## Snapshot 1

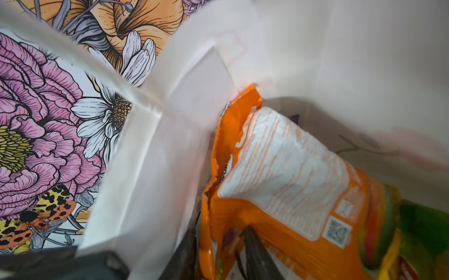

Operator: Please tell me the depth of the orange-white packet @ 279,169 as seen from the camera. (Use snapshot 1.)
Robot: 8.3 centimetres
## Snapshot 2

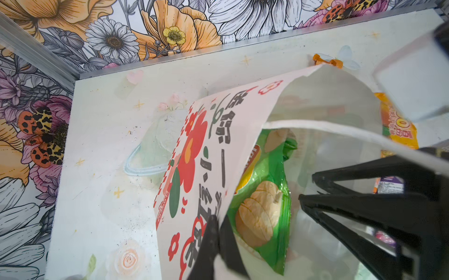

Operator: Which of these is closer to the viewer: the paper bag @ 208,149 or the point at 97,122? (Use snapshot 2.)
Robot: the paper bag @ 208,149
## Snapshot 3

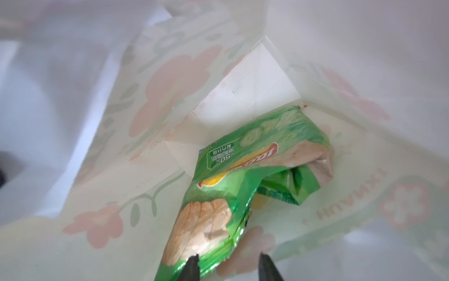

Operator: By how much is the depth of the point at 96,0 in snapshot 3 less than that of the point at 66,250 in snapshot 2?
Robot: 27.6 centimetres
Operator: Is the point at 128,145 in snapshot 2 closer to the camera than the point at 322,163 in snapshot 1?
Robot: no
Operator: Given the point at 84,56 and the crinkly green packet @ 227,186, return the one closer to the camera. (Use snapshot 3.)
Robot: the point at 84,56
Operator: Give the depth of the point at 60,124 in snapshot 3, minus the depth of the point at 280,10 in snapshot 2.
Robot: -36.2 centimetres
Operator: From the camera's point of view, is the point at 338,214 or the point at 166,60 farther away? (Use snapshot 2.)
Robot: the point at 166,60
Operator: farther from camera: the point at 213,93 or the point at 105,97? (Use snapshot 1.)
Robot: the point at 105,97
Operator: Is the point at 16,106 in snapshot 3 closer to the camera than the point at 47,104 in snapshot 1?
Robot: yes
